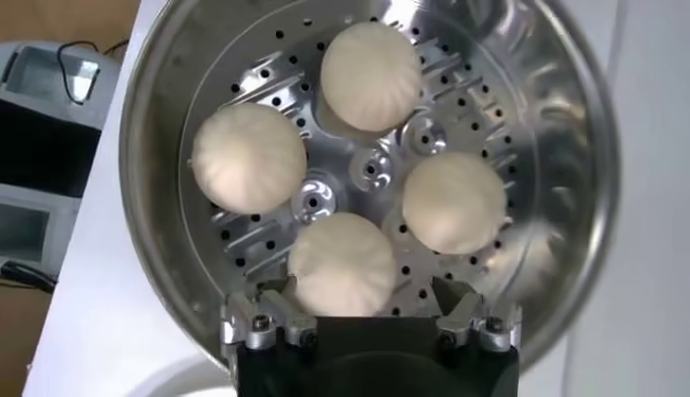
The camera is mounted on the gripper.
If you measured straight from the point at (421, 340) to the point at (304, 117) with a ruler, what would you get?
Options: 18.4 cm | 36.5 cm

18.4 cm

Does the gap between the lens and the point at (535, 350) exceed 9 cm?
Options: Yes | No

Yes

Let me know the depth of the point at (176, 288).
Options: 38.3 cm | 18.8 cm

18.8 cm

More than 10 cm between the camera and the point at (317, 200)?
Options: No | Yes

Yes

